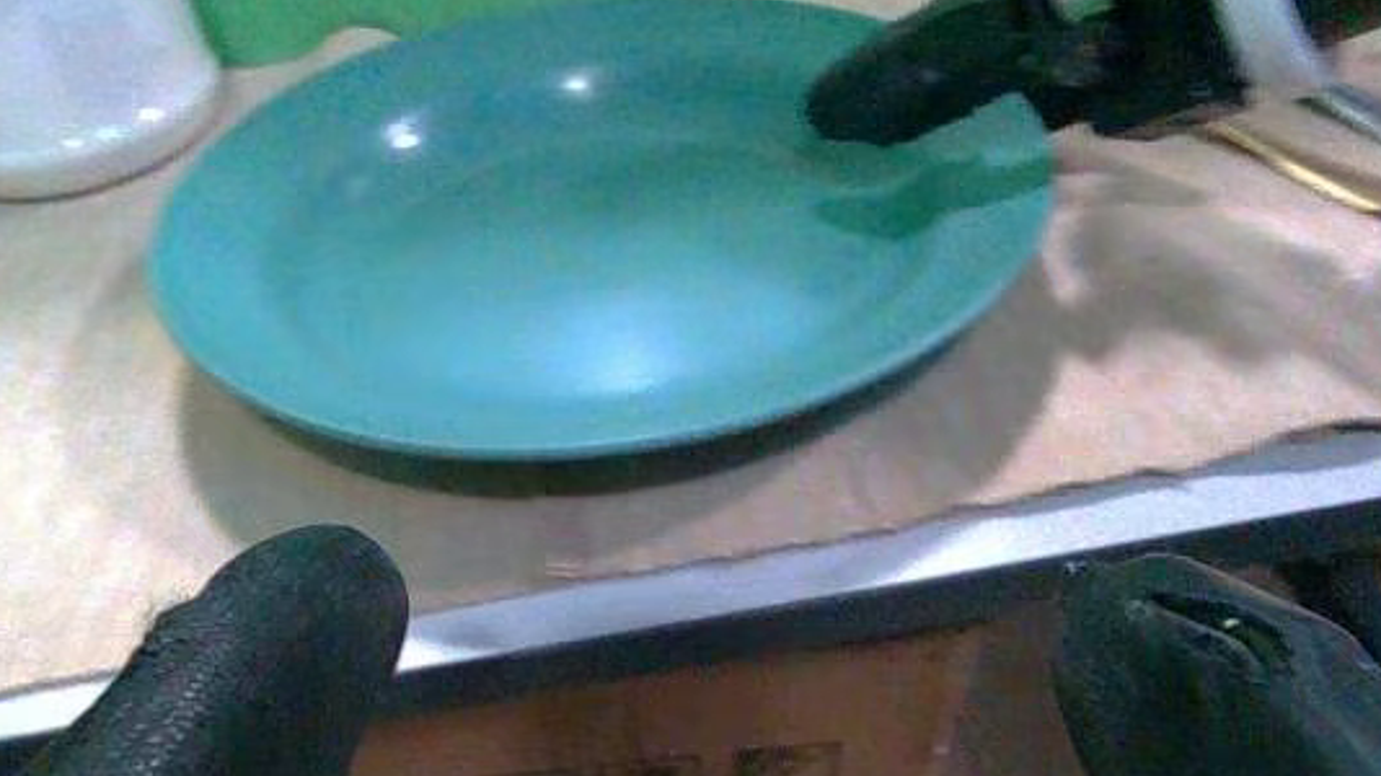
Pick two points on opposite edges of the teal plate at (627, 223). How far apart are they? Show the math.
Physical size: about 22.7 cm
Edge pixels: (157, 296), (1051, 158)
Size in pixels = sqrt((1051 - 157)^2 + (296 - 158)^2) = 905 px
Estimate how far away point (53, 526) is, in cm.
26.3
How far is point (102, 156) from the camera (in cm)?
39.3
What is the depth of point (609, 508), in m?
0.244
